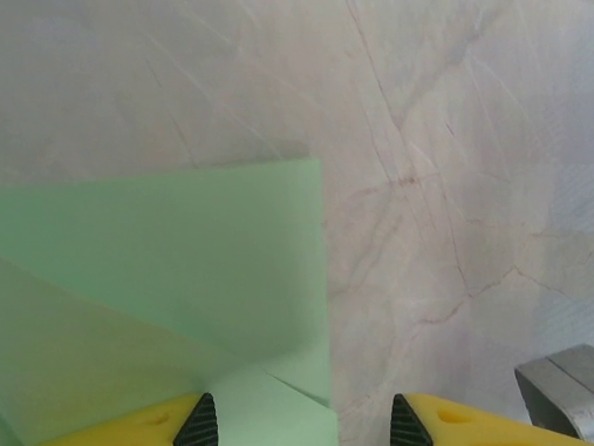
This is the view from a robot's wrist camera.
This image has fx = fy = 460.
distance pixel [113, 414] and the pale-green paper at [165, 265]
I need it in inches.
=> Somewhere around 1.1in.
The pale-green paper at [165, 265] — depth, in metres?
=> 0.084m from the camera.
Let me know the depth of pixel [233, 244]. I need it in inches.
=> Pixel [233, 244] sits about 3.7in away.
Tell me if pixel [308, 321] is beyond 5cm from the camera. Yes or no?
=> yes
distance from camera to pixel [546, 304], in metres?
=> Depth: 0.214m.
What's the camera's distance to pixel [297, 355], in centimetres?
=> Roughly 10.9cm from the viewpoint.
